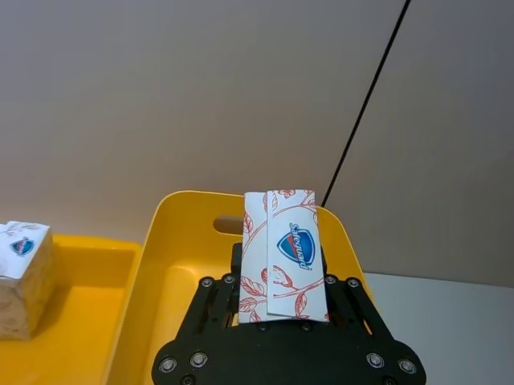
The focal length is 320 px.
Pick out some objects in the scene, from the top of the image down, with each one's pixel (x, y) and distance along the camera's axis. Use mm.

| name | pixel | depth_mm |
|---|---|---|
| yellow plastic bin | [183, 245] | 387 |
| yellow plastic bin | [74, 342] | 309 |

